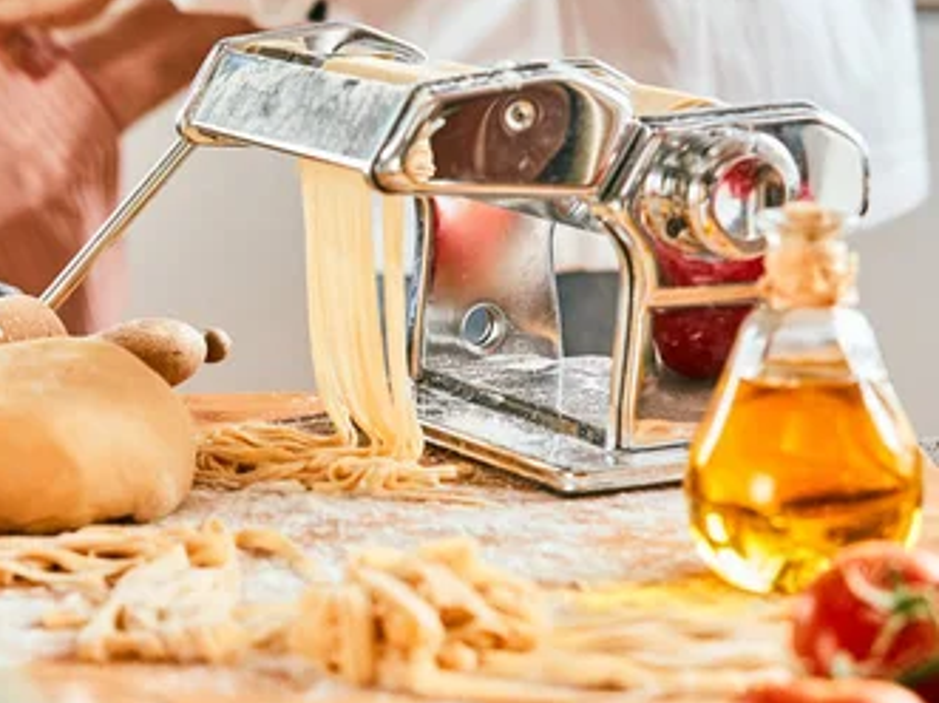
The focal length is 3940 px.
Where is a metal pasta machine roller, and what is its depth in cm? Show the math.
Position in the image: (514, 228)
Endpoints: (182, 126), (753, 296)
Span in the image = √((753 − 182)² + (296 − 126)²) = 596 px
Actual span ≈ 25.6 cm
Depth = focal length × actual span / span in the image = 3940 × 25.6 / 596 = 169.2 cm
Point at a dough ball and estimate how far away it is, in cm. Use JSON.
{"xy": [46, 440], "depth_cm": 163.2}
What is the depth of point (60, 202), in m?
2.39
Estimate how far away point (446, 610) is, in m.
1.49
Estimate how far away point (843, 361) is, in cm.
151.5
